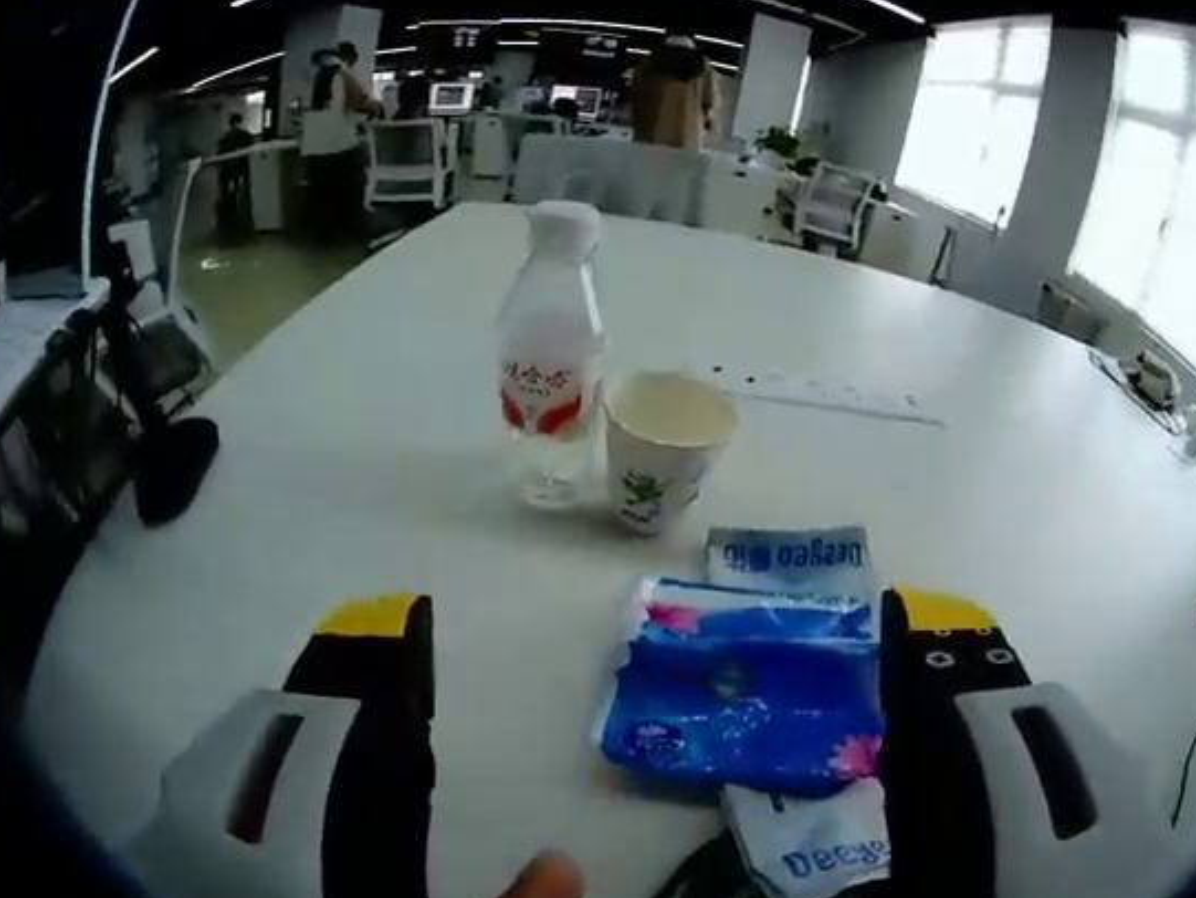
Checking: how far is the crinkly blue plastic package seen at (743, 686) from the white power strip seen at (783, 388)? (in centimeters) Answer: 32.0 centimeters
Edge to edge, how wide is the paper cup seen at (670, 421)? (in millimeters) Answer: 57 millimeters
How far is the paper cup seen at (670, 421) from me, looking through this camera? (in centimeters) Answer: 26.9 centimeters
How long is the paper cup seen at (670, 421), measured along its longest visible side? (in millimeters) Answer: 87 millimeters
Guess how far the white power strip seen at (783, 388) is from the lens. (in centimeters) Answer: 44.6 centimeters
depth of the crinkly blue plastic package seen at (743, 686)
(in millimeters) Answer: 166 millimeters
